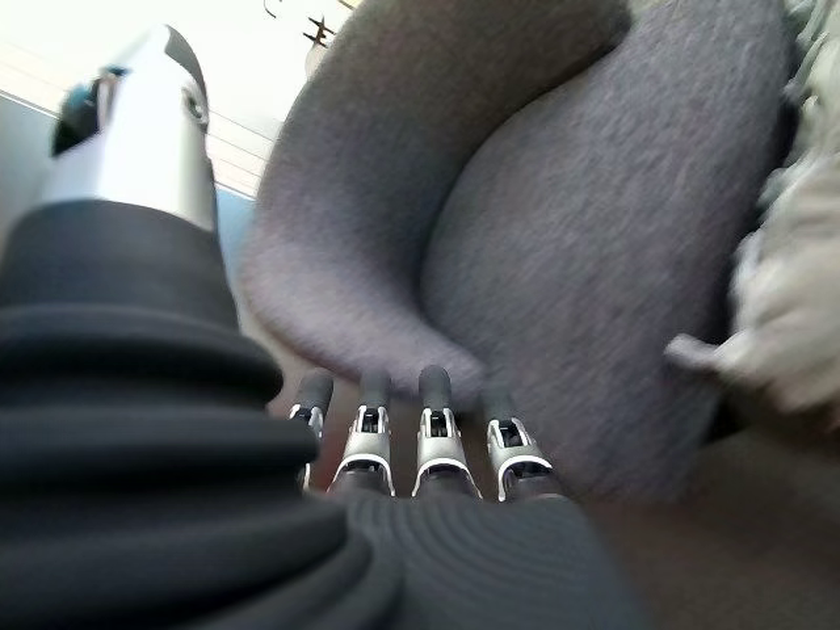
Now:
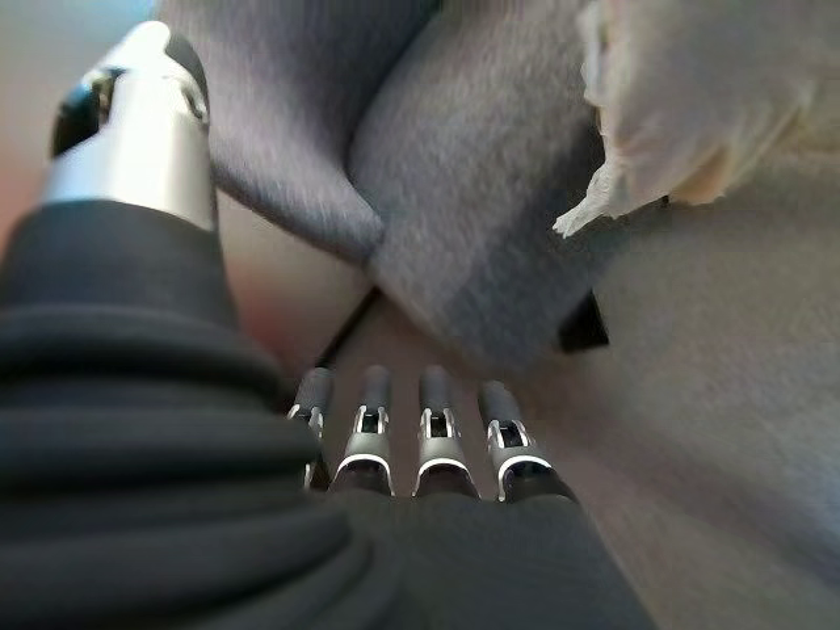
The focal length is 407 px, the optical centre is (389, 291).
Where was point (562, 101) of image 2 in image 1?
[639, 236]
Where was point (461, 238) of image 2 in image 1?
[585, 378]
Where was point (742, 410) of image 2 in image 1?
out of view
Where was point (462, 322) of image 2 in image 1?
[620, 469]
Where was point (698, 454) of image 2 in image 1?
out of view
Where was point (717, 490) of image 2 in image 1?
out of view
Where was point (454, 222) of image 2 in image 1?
[570, 362]
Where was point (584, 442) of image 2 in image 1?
[780, 562]
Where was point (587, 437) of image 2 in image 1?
[781, 555]
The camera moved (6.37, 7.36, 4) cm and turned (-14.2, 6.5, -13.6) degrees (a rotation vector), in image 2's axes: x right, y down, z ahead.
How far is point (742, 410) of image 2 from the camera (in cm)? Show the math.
In image 1: out of view, so can't triangulate
Estimated depth ≈ 52.0 cm
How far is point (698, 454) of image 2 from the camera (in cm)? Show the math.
In image 1: out of view, so can't triangulate
Estimated depth ≈ 53.1 cm
